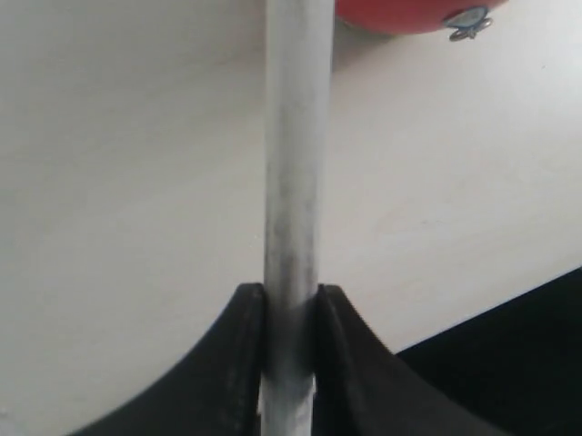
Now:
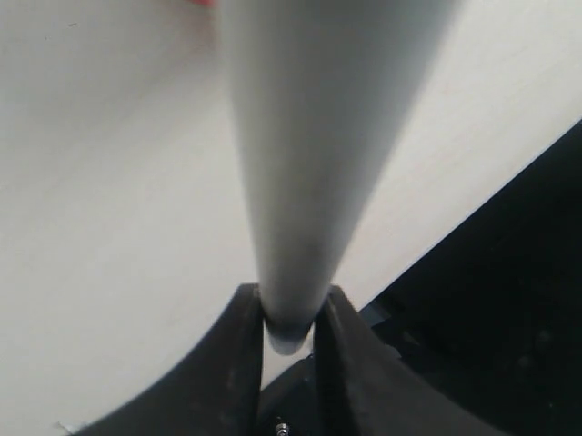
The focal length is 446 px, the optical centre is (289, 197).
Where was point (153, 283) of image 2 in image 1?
[146, 268]
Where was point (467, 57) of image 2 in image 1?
[543, 152]
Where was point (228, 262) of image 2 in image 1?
[238, 273]
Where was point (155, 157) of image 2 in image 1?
[205, 131]
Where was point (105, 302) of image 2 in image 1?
[82, 272]
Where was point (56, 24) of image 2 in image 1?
out of view
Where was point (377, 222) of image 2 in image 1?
[406, 283]
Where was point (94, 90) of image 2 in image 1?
[170, 36]
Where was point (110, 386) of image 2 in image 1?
[45, 373]
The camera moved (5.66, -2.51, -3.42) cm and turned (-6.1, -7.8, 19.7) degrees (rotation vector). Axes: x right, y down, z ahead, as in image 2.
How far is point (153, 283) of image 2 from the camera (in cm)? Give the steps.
Same point in image 1: (146, 268)
Lens distortion: small
Without the rotation = (146, 268) rotated by (6.1, 7.8, -19.7) degrees = (234, 251)
Parallax in x = 234 - 153 = 81 px
Pixels from centre = 234 - 289 = -55 px
Depth = (focal length * move right - pixels from centre * move ahead) / parallax = (446 * 5.66 - (-55) * (-3.42)) / 81 = (2524.36 - 188.1) / 81 = 2336.26 / 81 = 28.8 cm
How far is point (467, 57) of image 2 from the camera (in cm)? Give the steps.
Same point in image 1: (543, 152)
Lens distortion: small
Without the rotation = (543, 152) rotated by (6.1, 7.8, -19.7) degrees = (595, -7)
Parallax in x = 595 - 467 = 128 px
Pixels from centre = 595 - 289 = 306 px
Depth = (focal length * move right - pixels from centre * move ahead) / parallax = (446 * 5.66 - 306 * (-3.42)) / 128 = (2524.36 - (-1046.52)) / 128 = 3570.88 / 128 = 27.9 cm
